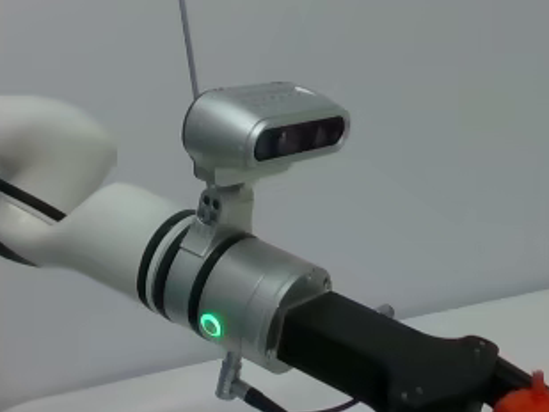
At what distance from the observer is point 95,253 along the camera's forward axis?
0.58 metres

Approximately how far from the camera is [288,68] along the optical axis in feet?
2.88

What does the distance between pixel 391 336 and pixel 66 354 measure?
411 mm

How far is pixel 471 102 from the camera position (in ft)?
3.03

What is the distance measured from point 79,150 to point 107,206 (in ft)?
0.14

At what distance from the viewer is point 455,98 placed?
3.020 feet

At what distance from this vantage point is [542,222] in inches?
37.59

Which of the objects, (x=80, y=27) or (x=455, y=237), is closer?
(x=80, y=27)

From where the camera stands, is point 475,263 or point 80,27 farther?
point 475,263

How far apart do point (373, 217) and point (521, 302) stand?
5.78 inches

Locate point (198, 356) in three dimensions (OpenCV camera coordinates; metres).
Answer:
(-0.061, 0.121, 0.885)

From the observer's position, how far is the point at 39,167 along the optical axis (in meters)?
0.60

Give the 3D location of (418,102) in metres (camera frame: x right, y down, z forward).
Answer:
(0.123, -0.089, 0.912)

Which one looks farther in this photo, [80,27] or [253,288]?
[80,27]

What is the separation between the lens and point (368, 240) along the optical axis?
917 millimetres

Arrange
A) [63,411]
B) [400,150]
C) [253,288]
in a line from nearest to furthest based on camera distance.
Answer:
[253,288] < [63,411] < [400,150]

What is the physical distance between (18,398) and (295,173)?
276 mm

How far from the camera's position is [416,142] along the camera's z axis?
91.7 centimetres

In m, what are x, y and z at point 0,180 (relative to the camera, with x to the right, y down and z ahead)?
(-0.150, -0.015, 0.608)

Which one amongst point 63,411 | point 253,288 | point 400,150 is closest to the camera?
point 253,288

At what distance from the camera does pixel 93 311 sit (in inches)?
33.99

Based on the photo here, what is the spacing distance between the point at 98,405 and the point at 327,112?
0.36m

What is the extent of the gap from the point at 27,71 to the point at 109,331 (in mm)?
212
